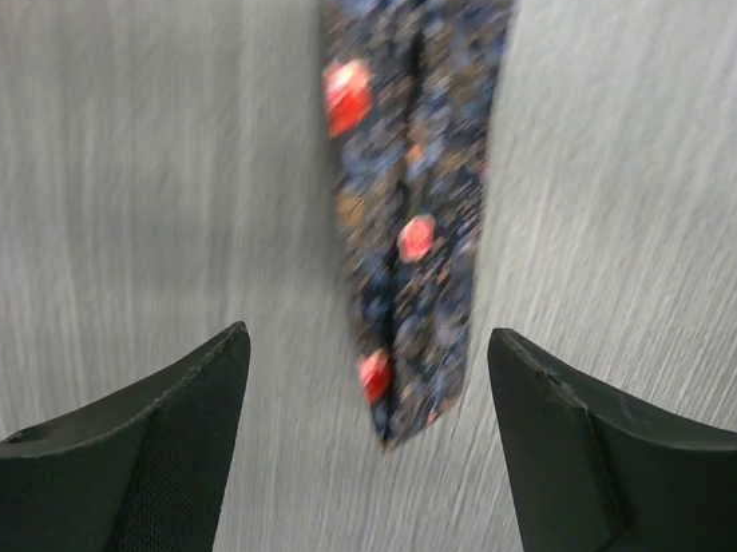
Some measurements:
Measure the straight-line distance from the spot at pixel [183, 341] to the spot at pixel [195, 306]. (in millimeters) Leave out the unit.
16
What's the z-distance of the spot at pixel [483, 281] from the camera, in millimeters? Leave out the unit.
189
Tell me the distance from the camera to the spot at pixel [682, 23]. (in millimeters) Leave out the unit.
156
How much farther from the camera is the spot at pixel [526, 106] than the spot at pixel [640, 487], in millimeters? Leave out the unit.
99
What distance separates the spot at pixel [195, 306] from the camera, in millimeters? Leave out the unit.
189
